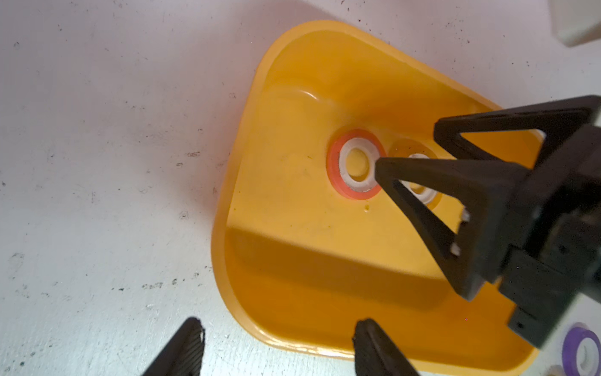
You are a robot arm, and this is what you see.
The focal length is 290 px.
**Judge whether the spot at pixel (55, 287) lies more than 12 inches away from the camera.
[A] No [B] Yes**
A

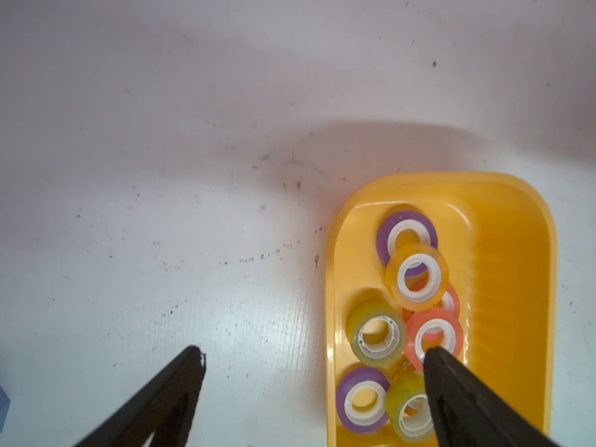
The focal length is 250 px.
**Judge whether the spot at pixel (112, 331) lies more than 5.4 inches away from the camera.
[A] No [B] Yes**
B

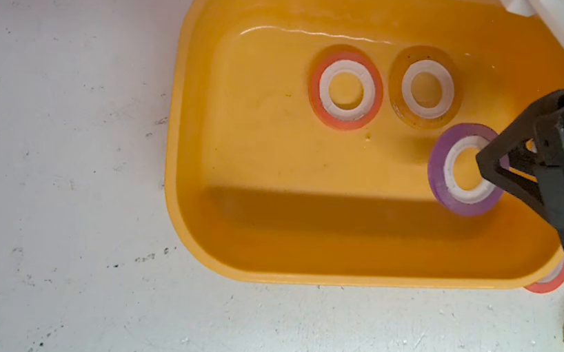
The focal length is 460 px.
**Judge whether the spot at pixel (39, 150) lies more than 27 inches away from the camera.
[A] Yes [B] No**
B

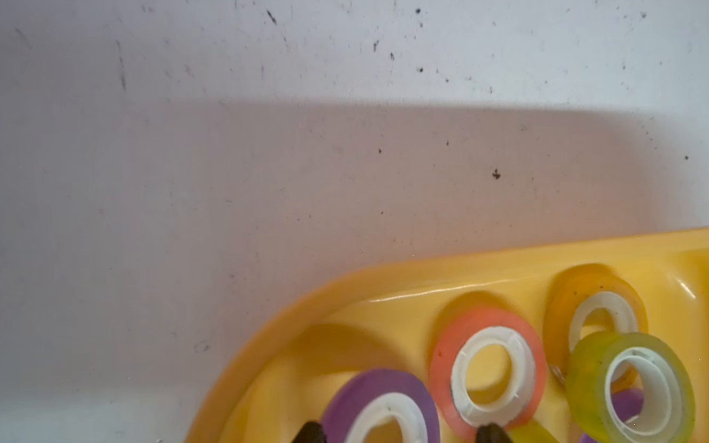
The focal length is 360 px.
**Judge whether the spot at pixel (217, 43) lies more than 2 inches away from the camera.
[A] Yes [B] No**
A

